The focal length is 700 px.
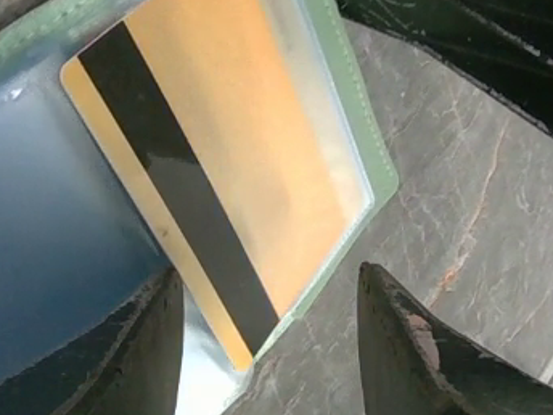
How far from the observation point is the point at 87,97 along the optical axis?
0.425 ft

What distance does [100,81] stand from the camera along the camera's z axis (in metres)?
0.131

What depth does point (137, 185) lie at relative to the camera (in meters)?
0.141

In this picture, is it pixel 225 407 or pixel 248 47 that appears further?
pixel 225 407

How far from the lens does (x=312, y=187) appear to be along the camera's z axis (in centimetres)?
18.6

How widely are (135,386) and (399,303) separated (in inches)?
1.80

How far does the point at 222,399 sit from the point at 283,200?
53 mm

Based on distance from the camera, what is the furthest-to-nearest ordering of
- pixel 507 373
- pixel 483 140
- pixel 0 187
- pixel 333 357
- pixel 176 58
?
pixel 483 140 → pixel 333 357 → pixel 176 58 → pixel 0 187 → pixel 507 373

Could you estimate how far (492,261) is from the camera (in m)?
0.304

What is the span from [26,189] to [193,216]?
0.125ft

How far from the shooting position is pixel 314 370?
0.213 m

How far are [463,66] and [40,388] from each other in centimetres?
13.5

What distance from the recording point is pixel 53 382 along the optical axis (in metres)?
0.086

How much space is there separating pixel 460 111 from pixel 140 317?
184mm

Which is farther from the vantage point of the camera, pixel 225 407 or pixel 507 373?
pixel 225 407

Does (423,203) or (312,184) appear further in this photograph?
(423,203)

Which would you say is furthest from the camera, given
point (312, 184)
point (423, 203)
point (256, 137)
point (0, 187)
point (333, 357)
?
point (423, 203)

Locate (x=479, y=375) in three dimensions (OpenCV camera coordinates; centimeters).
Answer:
(2.5, 2.1, 8.7)

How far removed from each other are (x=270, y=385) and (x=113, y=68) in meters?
0.104

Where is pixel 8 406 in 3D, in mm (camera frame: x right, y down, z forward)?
(-30, 22, 77)

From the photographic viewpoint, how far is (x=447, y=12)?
0.167 m

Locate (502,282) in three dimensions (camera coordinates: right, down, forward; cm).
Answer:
(10.2, 3.4, 31.6)

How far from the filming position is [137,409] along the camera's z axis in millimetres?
97
